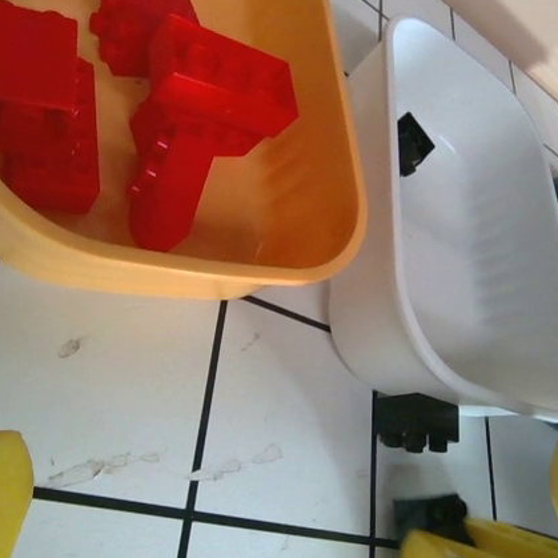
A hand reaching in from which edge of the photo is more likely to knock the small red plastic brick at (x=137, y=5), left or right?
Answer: left
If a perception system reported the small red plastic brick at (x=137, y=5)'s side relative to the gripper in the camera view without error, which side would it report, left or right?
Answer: left
